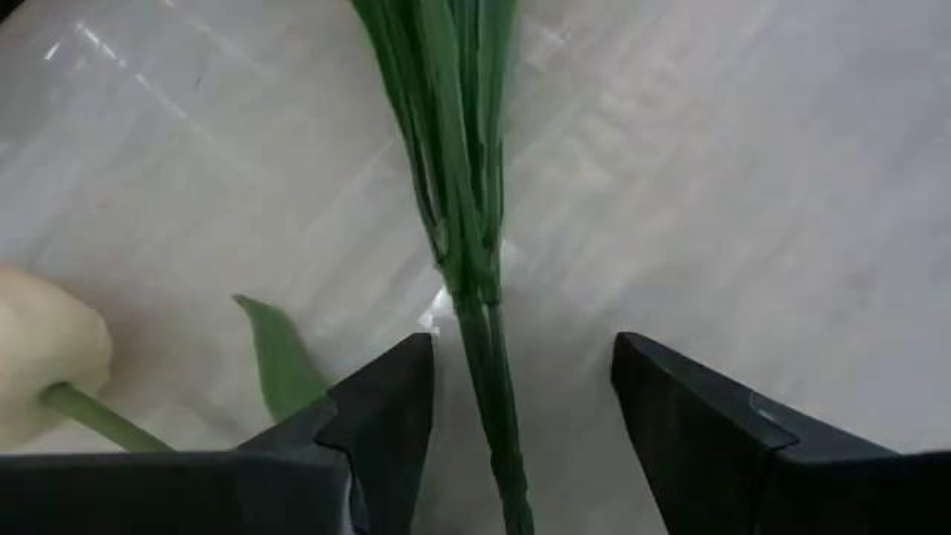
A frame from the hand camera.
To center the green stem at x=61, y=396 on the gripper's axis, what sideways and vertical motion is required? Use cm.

left 9.8, down 0.3

